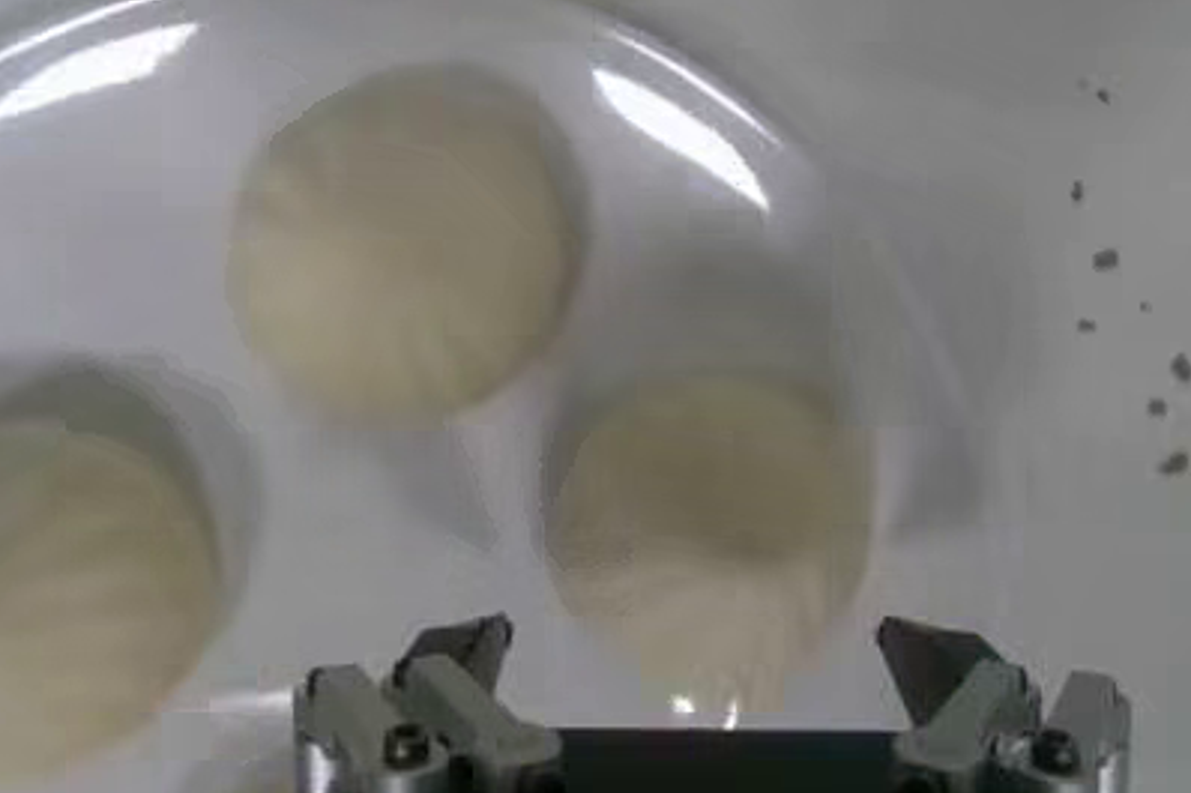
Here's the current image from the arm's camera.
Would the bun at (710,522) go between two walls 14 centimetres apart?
yep
